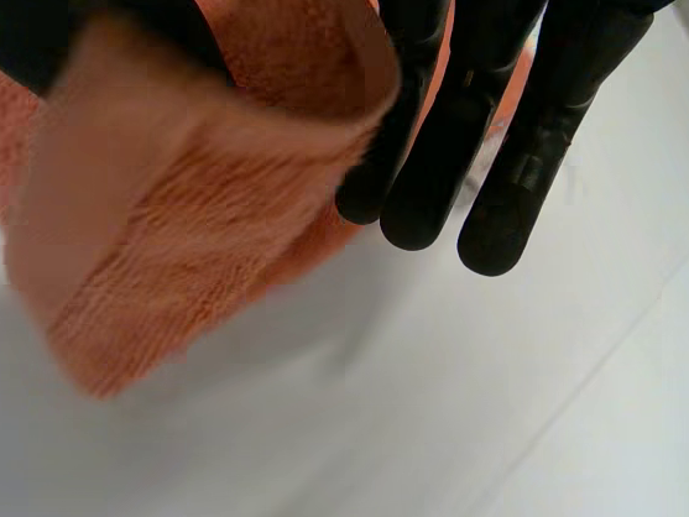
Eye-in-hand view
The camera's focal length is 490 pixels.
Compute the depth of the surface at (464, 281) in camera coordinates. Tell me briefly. It's 255 millimetres away.
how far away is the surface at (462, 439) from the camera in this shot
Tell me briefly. 227 millimetres, roughly.
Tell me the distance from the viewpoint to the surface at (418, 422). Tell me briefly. Maybe 218 millimetres.
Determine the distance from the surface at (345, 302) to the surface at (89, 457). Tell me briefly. Just about 113 millimetres.
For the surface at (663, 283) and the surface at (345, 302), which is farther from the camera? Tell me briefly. The farther one is the surface at (663, 283).
